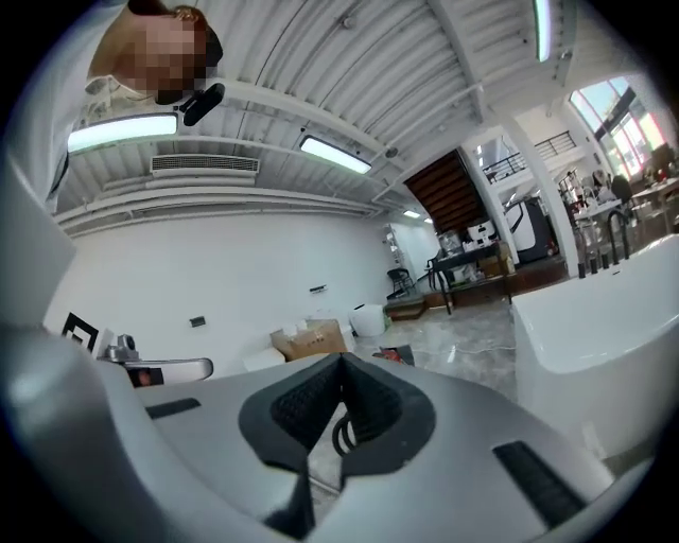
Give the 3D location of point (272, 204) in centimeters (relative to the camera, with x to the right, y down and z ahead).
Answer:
(-115.1, -113.4, 242.1)

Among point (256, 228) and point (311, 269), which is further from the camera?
point (311, 269)

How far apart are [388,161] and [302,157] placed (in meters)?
1.617

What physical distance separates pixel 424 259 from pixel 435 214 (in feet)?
7.973

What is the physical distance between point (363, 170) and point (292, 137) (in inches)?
44.20

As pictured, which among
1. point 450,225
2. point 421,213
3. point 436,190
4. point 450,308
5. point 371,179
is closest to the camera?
point 450,308

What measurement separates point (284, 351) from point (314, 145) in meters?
2.259

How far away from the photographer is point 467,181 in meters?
2.732

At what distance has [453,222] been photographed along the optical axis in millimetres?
3566

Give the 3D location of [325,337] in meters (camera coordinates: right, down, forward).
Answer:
(-0.165, 0.659, 1.544)

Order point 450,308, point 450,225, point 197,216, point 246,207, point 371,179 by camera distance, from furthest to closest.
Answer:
point 450,225 > point 371,179 > point 450,308 > point 246,207 > point 197,216

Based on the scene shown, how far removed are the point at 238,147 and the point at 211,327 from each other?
2206mm

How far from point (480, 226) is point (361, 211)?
2.721 m

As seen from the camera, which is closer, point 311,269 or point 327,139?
point 327,139

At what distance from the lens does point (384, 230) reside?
4592 millimetres

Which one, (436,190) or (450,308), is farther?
(436,190)

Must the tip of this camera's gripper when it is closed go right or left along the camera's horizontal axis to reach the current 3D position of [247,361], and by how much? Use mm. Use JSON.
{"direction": "left", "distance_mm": 997}

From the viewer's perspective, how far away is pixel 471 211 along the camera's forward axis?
3180 millimetres

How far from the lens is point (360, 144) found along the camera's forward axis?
6.757ft

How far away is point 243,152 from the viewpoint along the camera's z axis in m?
1.548

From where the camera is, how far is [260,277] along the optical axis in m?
2.125

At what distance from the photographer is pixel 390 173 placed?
2977mm

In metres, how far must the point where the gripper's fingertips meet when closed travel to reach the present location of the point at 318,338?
1.534

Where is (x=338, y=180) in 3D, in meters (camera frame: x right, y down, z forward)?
(-0.050, -1.757, 2.826)

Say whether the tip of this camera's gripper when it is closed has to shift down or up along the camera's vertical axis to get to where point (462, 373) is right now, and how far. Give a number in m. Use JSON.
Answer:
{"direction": "down", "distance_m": 0.744}

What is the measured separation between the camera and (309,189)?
280.6 cm

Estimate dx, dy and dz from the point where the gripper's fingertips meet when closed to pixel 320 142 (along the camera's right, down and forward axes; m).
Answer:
(-0.223, -1.499, 1.384)
